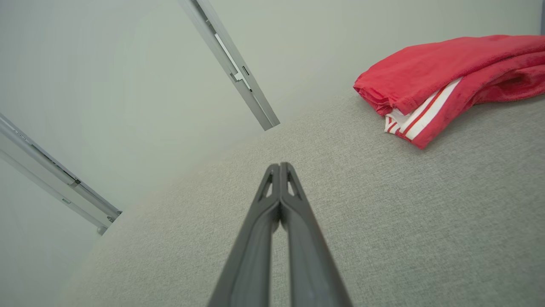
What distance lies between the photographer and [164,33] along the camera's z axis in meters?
0.698

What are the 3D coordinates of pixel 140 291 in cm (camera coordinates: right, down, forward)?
(-19.7, 20.8, 30.3)

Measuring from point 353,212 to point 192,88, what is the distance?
76.2 cm

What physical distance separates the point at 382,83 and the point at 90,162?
129.8 centimetres

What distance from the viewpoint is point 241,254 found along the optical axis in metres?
0.060

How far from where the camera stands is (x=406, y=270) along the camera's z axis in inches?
6.48

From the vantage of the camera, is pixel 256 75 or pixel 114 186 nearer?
pixel 256 75

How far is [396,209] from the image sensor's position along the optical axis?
0.201 m

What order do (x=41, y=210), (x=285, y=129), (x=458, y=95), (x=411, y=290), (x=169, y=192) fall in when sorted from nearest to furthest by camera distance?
(x=411, y=290), (x=458, y=95), (x=285, y=129), (x=169, y=192), (x=41, y=210)

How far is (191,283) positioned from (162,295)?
52 millimetres

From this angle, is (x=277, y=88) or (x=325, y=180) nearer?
(x=325, y=180)

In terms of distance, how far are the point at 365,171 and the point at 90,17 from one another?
0.982 meters

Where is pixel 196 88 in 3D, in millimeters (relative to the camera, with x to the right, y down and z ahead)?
(-292, -245, 796)

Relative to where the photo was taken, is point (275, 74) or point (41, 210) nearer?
point (275, 74)

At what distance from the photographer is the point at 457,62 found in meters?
0.235

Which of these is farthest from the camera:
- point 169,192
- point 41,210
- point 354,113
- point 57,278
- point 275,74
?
point 41,210

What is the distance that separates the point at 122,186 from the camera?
43.01 inches

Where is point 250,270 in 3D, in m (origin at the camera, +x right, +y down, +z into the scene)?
(-0.006, 0.032, 0.056)

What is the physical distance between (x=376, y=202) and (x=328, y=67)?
0.625 metres

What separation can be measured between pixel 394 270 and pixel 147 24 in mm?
906

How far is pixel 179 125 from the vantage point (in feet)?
2.910

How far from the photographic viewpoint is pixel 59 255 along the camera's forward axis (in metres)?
0.910

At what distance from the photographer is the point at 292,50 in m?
0.704
